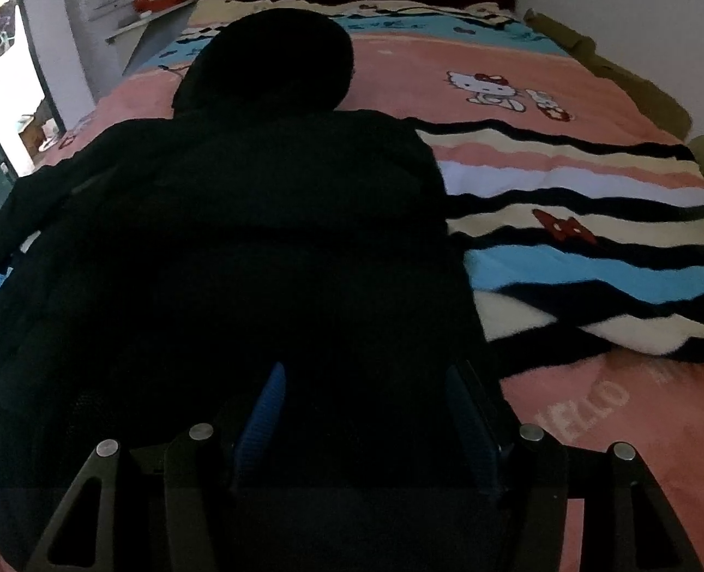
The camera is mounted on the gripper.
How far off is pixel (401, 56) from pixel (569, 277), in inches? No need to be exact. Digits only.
27
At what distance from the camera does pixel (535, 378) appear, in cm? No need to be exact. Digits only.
19
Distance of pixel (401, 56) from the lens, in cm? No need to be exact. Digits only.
66
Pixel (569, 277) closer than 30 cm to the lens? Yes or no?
Yes.
